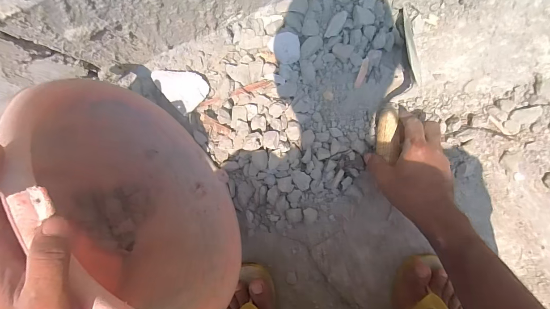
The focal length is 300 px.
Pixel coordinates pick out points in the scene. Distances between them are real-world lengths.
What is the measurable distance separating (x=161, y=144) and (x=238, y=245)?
17.7 centimetres

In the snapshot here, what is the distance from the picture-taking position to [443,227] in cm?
31.4

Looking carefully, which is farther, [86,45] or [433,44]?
[433,44]

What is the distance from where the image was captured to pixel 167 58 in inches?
17.02

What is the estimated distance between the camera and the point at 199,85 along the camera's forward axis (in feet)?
1.400

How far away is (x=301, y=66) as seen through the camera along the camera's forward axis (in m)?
0.415

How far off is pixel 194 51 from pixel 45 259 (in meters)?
0.334

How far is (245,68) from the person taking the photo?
1.383ft

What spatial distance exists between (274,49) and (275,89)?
53 millimetres

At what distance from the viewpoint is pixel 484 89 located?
42.7 cm

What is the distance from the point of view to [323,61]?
0.425 m

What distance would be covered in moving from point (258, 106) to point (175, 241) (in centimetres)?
22.8

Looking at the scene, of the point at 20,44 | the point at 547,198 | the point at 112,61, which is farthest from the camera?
the point at 547,198

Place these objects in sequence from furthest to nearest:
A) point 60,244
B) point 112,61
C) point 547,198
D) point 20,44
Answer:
point 547,198 → point 112,61 → point 20,44 → point 60,244

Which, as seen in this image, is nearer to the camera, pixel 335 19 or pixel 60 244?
pixel 60 244

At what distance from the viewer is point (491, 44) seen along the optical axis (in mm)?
425

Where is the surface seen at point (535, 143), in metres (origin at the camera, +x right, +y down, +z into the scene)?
(0.365, -0.016, 0.420)

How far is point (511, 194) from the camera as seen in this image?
432 millimetres

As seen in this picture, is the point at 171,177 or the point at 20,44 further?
the point at 171,177

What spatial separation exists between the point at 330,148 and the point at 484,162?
0.224 meters

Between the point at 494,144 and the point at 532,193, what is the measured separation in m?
0.089

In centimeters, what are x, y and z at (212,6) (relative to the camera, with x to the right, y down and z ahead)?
(-7.5, -17.6, 35.8)

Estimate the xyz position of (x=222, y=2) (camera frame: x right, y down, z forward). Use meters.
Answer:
(-0.063, -0.184, 0.362)
